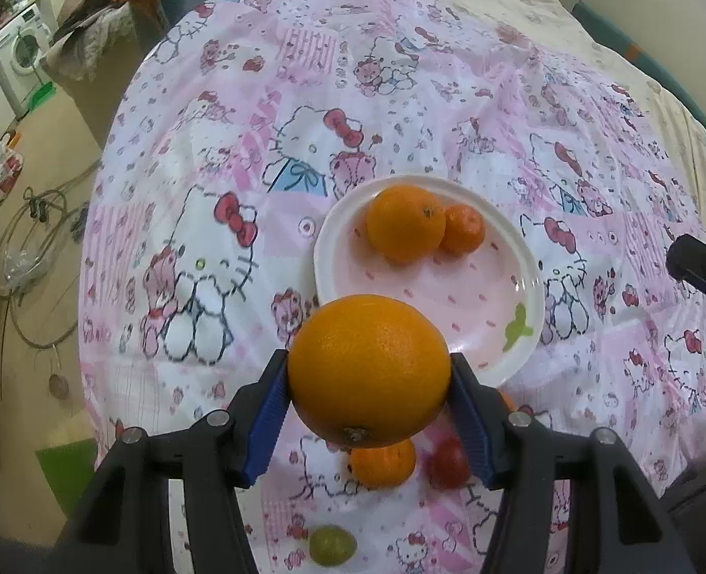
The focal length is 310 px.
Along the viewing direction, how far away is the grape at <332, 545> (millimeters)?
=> 147
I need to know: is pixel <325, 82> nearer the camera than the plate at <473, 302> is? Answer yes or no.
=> no
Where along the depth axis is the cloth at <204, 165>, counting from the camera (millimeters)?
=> 232
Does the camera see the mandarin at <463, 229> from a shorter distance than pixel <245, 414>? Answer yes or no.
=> no
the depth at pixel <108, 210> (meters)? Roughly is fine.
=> 0.24
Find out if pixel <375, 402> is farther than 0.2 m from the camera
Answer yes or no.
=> no
